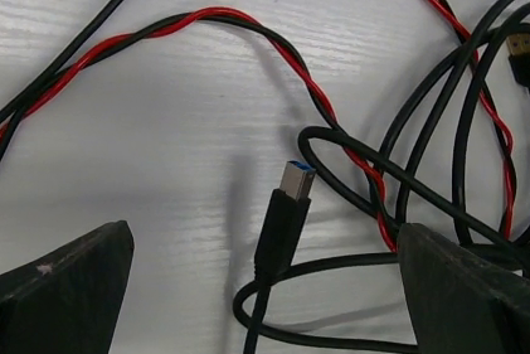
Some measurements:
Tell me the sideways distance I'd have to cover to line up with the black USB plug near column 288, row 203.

Just about 0.3in to the right.

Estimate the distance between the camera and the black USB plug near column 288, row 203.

I'd estimate 7.6in.

